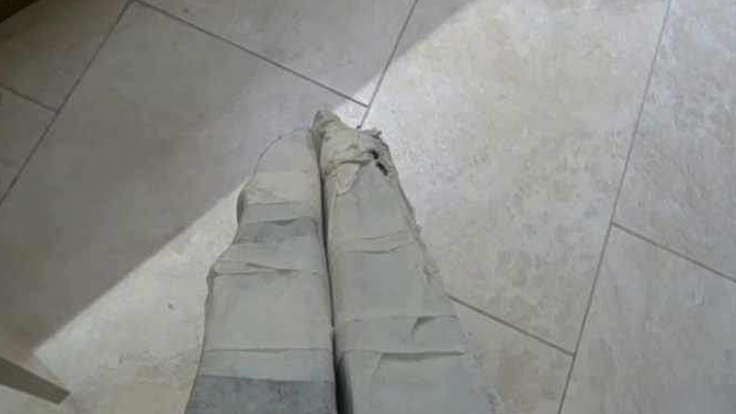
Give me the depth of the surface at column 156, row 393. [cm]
73.8 cm.
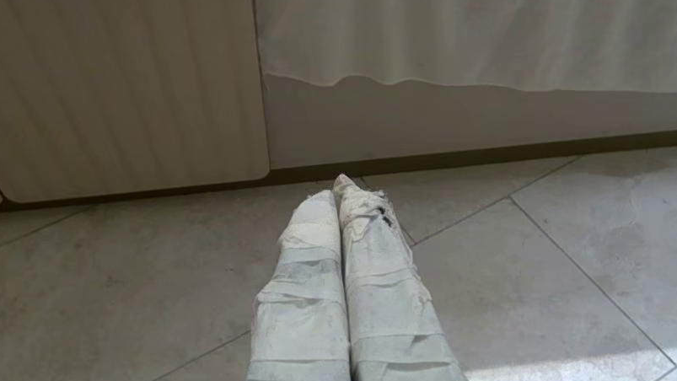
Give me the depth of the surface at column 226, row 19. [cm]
64.0 cm.
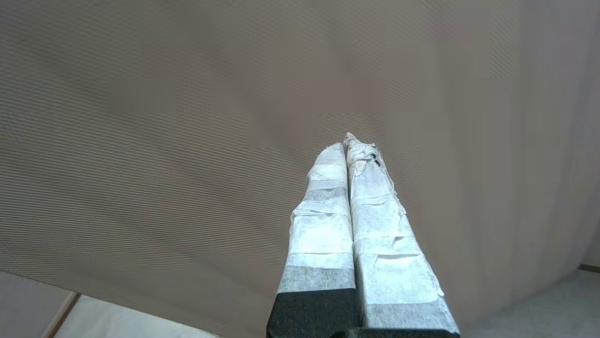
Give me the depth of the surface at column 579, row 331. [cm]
56.5 cm.
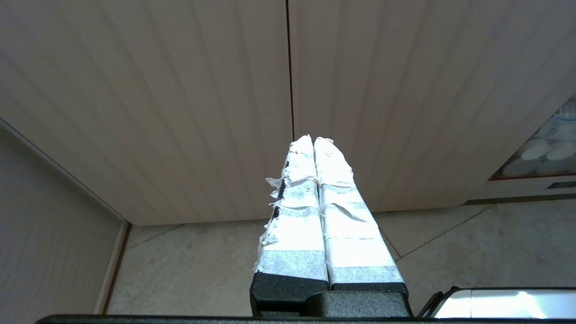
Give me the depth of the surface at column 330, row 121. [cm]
45.1 cm.
